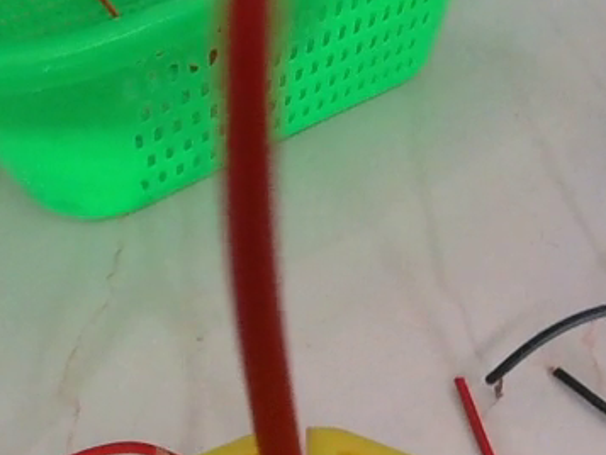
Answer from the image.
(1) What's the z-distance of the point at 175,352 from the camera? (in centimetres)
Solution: 21.6
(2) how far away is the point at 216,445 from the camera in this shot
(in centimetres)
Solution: 19.5
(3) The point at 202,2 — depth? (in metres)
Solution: 0.177
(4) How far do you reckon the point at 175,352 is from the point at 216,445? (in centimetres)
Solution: 3.5
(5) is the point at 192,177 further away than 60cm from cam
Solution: nope
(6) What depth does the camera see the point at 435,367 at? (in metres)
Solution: 0.212
